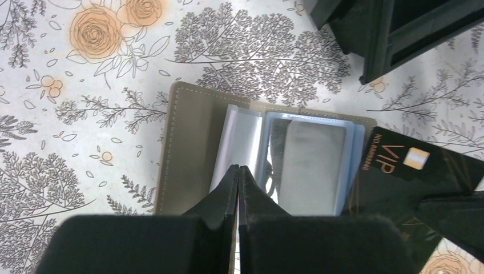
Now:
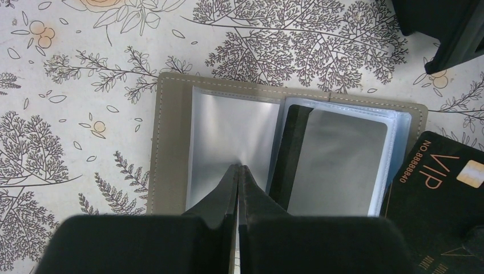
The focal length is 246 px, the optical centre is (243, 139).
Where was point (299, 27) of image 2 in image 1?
[261, 57]
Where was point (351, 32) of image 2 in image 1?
[303, 56]
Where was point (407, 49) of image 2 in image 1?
[349, 65]
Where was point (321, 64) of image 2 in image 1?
[282, 84]
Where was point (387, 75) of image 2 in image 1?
[337, 86]
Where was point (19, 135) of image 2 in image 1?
[39, 171]
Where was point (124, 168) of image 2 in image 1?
[131, 188]
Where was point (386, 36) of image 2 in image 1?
[331, 56]
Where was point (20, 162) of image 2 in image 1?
[42, 194]
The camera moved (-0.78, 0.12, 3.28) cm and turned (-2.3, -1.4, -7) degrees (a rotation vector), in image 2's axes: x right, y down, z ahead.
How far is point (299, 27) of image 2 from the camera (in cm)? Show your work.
Match in image 1: (261, 57)
Lens distortion: small
Corrected for the turn = (261, 57) rotated by (2.3, 1.4, 7) degrees = (278, 49)
Disparity in y = 49 - 27 = 22 px
Pixels from centre = 49 - 139 = -90 px
Depth = (focal length * move down - pixels from centre * move ahead) / disparity = (246 * 0.12 - (-90) * 3.28) / 22 = (29.52 - (-295.2)) / 22 = 324.72 / 22 = 14.8 cm
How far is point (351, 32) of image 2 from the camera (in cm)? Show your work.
Match in image 1: (303, 56)
Lens distortion: small
Corrected for the turn = (303, 56) rotated by (2.3, 1.4, 7) degrees = (321, 53)
Disparity in x = 321 - 351 = -30 px
Pixels from centre = 321 - 243 = 78 px
Depth = (focal length * move right - pixels from centre * move ahead) / disparity = (246 * (-0.78) - 78 * 3.28) / (-30) = (-191.88 - 255.84) / (-30) = -447.72 / (-30) = 14.9 cm
